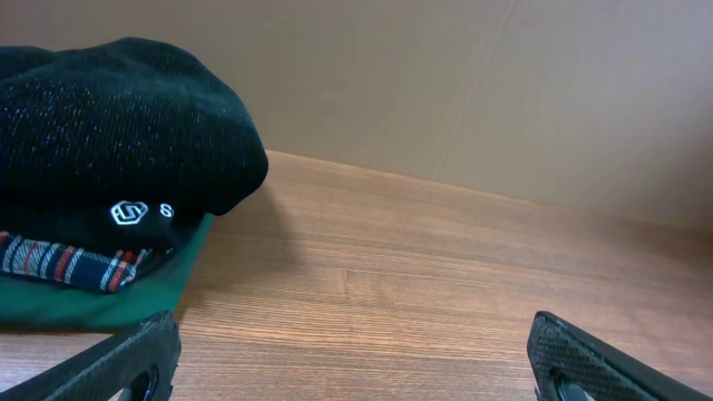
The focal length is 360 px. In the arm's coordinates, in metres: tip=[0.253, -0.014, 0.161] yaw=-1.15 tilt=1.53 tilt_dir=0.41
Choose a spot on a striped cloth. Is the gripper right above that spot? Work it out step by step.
Striped cloth: pixel (52, 262)
Going straight down, the gripper lands: below the picture
Offset right in the picture ≈ -0.180 m
Offset up in the picture ≈ 0.124 m
Picture right, in the arm's axes = (cos(yaw), sin(yaw)) = (cos(-1.15), sin(-1.15)) = (0.408, -0.913)
Picture up, in the arm's axes = (-sin(yaw), cos(yaw)) = (0.913, 0.408)
Move = offset right × picture right + offset up × picture up = -0.180 × (0.408, -0.913) + 0.124 × (0.913, 0.408) = (0.040, 0.215) m
New position = tip + move = (0.253, -0.014) + (0.040, 0.215) = (0.293, 0.201) m
Distance to move = √(0.040² + 0.215²) = 0.219 m
Lined up (within 0.02 m)? 0.219 ≥ 0.02, so no
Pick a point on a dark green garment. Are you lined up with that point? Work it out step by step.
Dark green garment: pixel (40, 304)
Going straight down, the gripper lands: below the picture
Offset right in the picture ≈ -0.182 m
Offset up in the picture ≈ 0.111 m
Picture right, in the arm's axes = (cos(yaw), sin(yaw)) = (cos(-1.15), sin(-1.15)) = (0.408, -0.913)
Picture up, in the arm's axes = (-sin(yaw), cos(yaw)) = (0.913, 0.408)
Move = offset right × picture right + offset up × picture up = -0.182 × (0.408, -0.913) + 0.111 × (0.913, 0.408) = (0.027, 0.211) m
New position = tip + move = (0.253, -0.014) + (0.027, 0.211) = (0.280, 0.197) m
Distance to move = √(0.027² + 0.211²) = 0.213 m
Lined up (within 0.02 m)? 0.213 ≥ 0.02, so no
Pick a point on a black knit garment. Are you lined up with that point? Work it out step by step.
Black knit garment: pixel (127, 127)
Going straight down, the gripper lands: below the picture
Offset right in the picture ≈ -0.155 m
Offset up in the picture ≈ 0.173 m
Picture right, in the arm's axes = (cos(yaw), sin(yaw)) = (cos(-1.15), sin(-1.15)) = (0.408, -0.913)
Picture up, in the arm's axes = (-sin(yaw), cos(yaw)) = (0.913, 0.408)
Move = offset right × picture right + offset up × picture up = -0.155 × (0.408, -0.913) + 0.173 × (0.913, 0.408) = (0.095, 0.212) m
New position = tip + move = (0.253, -0.014) + (0.095, 0.212) = (0.348, 0.198) m
Distance to move = √(0.095² + 0.212²) = 0.232 m
Lined up (within 0.02 m)? 0.232 ≥ 0.02, so no
